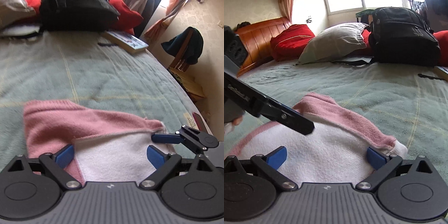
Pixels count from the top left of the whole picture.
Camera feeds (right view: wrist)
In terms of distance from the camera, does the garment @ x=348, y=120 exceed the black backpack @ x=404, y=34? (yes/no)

no

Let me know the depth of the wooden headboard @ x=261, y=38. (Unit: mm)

1142mm.

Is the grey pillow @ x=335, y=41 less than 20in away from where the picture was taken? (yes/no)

no

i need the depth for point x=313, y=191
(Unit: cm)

It's roughly 4.9cm from the lens.

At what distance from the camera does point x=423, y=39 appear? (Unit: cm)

36.0cm from the camera.

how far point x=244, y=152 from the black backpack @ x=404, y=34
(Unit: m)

They're about 0.610m apart.

